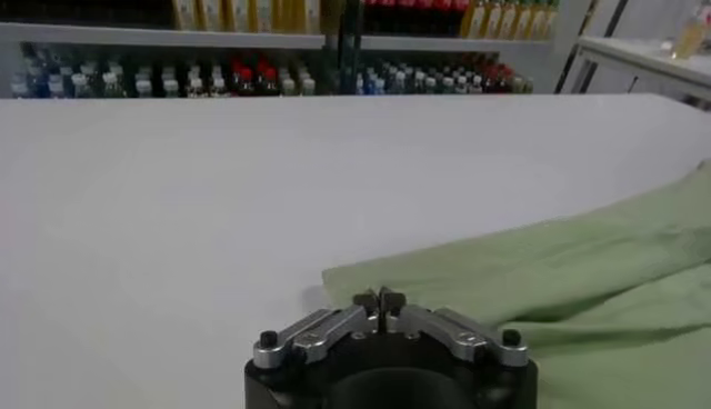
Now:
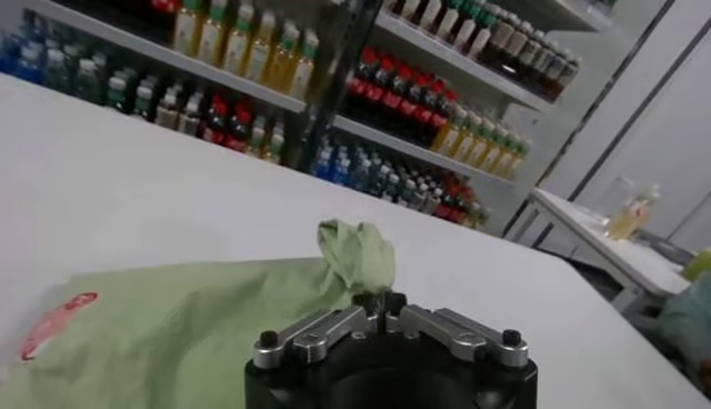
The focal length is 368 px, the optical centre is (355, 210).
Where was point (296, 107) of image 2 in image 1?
[316, 43]
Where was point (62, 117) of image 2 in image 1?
[182, 119]
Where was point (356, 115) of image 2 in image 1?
[377, 28]
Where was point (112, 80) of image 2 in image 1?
[138, 84]
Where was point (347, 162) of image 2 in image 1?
[381, 83]
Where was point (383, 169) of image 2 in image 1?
[418, 75]
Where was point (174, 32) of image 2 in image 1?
[175, 10]
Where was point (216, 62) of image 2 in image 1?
[223, 26]
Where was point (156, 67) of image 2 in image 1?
[167, 56]
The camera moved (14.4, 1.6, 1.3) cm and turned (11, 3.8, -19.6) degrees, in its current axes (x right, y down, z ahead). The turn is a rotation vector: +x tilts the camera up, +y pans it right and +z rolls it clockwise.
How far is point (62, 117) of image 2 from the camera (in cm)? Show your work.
Same point in image 1: (182, 119)
Lens distortion: small
Corrected for the turn = (182, 119) rotated by (-11, -3.8, 19.6) degrees = (189, 133)
Parallax in x = 189 − 62 = 127 px
Pixels from centre = 189 − 355 = -166 px
Depth = (focal length × move right − pixels from centre × move ahead) / parallax = (368 × 14.4 − (-166) × 1.3) / 127 = (5299.2 − (-215.8)) / 127 = 5515 / 127 = 43.4 cm
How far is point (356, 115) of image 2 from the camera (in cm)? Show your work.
Same point in image 1: (377, 28)
Lens distortion: small
Corrected for the turn = (377, 28) rotated by (-11, -3.8, 19.6) degrees = (396, 121)
Parallax in x = 396 − 356 = 40 px
Pixels from centre = 396 − 355 = 41 px
Depth = (focal length × move right − pixels from centre × move ahead) / parallax = (368 × 14.4 − 41 × 1.3) / 40 = (5299.2 − 53.3) / 40 = 5245.9 / 40 = 131.1 cm
